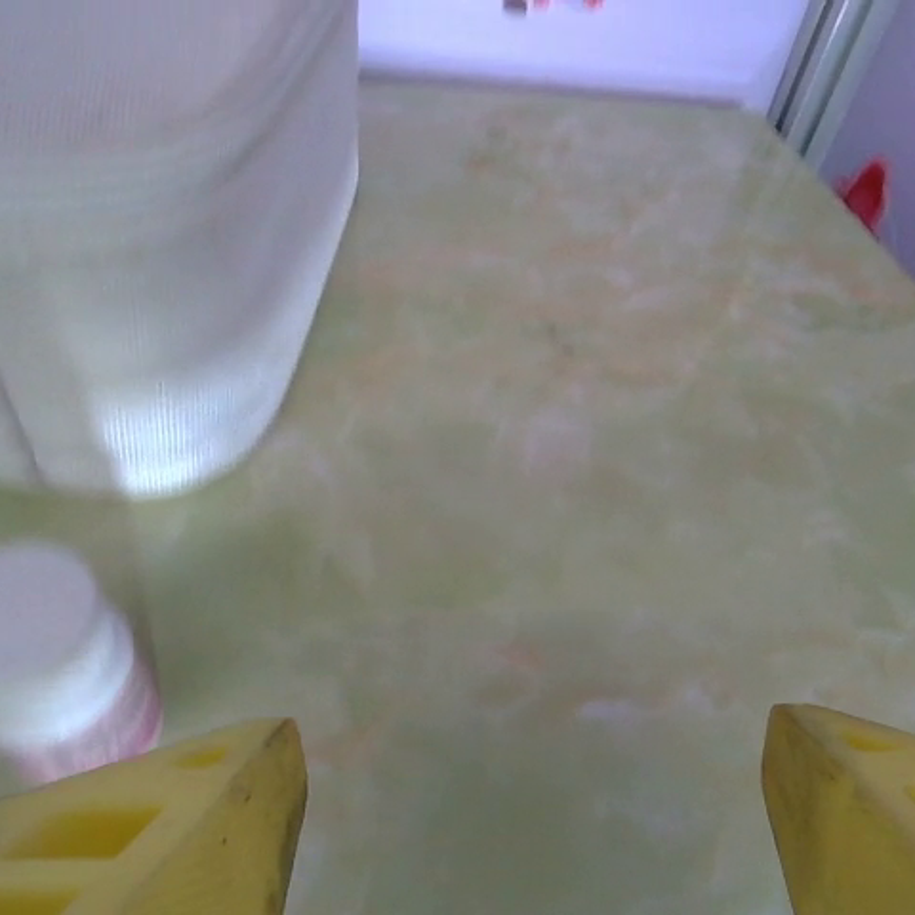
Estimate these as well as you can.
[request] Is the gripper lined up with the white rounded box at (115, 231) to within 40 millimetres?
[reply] no
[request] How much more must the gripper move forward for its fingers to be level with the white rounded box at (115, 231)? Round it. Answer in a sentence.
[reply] Counting only the direction the gripper points, the white rounded box at (115, 231) is ahead of the jaw tips by 8 centimetres.
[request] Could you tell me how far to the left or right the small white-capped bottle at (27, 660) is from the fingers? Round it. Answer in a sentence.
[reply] The side offset from the fingertips to the small white-capped bottle at (27, 660) works out to 8 centimetres left.
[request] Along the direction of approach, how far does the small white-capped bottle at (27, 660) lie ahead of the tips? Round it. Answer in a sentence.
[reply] The forward offset of the small white-capped bottle at (27, 660) from the gripper's fingertips along the gripper's axis is 2 centimetres.
